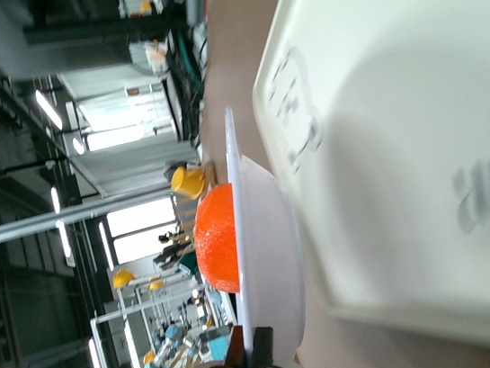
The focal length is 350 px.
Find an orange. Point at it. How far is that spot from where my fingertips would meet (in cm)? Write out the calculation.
Where the fingertips would meet: at (253, 344), depth ≈ 16.4 cm
Orange: at (215, 236), depth ≈ 20.6 cm
Ahead = object depth - fingertip depth = 20.6 - 16.4 = 4.2 cm
Right of the fingertips ≈ -2.5 cm
Down from the fingertips ≈ -4.9 cm
Distance = √(ahead² + right² + down²) = √(4.2² + (-2.5)² + (-4.9)²) = 6.9 cm
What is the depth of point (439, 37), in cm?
16.0
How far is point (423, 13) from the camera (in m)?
0.17
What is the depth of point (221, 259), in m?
0.21
